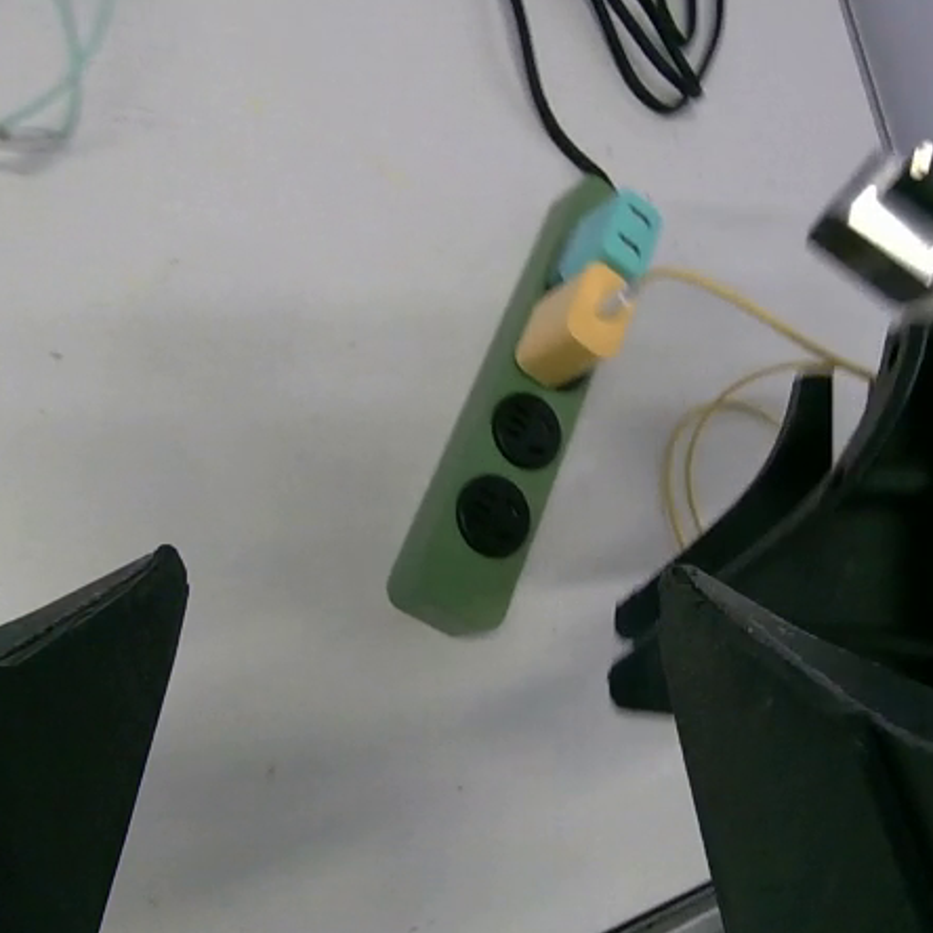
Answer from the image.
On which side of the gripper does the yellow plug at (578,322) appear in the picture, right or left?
right
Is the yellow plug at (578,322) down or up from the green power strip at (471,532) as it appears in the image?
up
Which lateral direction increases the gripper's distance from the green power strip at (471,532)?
left
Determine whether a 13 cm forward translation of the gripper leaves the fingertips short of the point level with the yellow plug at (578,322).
yes
